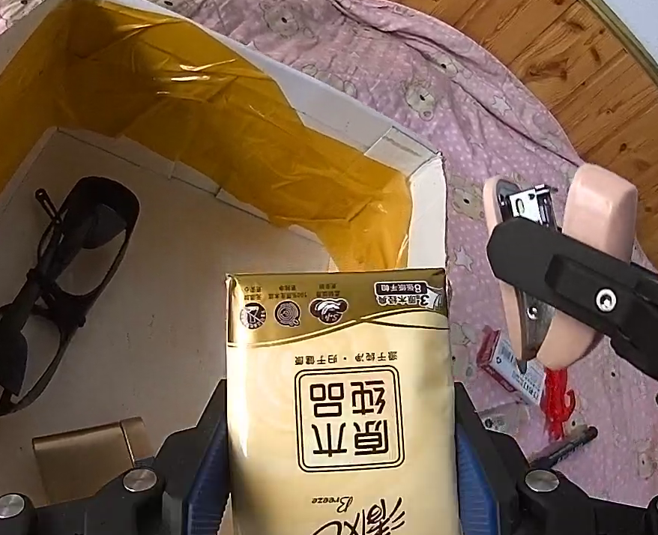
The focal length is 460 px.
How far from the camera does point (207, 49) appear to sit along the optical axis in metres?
0.205

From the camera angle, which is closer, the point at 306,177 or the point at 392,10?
the point at 306,177

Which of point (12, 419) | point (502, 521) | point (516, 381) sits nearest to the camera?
point (502, 521)

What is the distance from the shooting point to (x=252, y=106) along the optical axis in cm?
23.4

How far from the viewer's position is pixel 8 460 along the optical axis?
170 millimetres

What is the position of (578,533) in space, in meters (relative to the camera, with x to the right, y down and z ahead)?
(0.042, 0.045, 0.060)

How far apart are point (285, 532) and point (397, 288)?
63mm

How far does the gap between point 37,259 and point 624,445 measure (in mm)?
581

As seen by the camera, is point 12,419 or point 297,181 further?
point 297,181

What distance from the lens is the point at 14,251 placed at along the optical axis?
0.694ft

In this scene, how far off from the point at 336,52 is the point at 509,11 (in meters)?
0.237

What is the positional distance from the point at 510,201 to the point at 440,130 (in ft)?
1.242

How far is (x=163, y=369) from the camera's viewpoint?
0.235 metres

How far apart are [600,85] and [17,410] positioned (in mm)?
692

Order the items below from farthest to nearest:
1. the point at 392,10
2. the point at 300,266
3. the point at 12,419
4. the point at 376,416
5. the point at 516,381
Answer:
1. the point at 392,10
2. the point at 516,381
3. the point at 300,266
4. the point at 12,419
5. the point at 376,416

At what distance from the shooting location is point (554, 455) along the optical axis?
1.124 ft

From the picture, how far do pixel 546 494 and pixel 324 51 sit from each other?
45.5cm

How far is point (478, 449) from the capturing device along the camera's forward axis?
87mm

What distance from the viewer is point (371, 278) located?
0.353 ft

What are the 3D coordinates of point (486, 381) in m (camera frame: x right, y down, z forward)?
(0.129, 0.093, 0.356)

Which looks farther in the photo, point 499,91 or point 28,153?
point 499,91

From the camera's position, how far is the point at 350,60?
17.18 inches

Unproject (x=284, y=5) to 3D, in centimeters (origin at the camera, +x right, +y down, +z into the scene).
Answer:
(-4.9, -28.0, 43.6)
